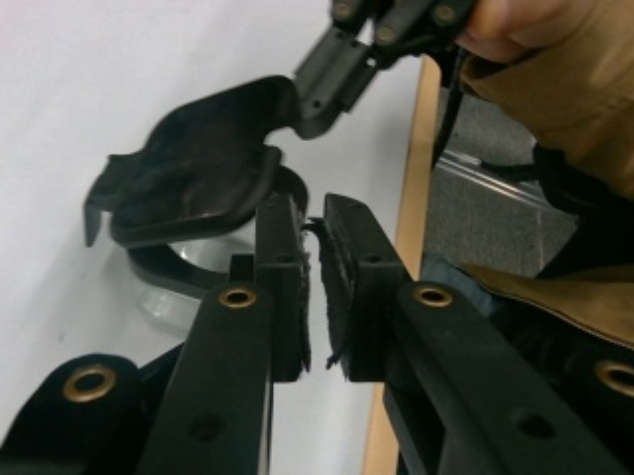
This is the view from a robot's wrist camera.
hinged lid (x, y): (197,165)
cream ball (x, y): Cream ball not found.
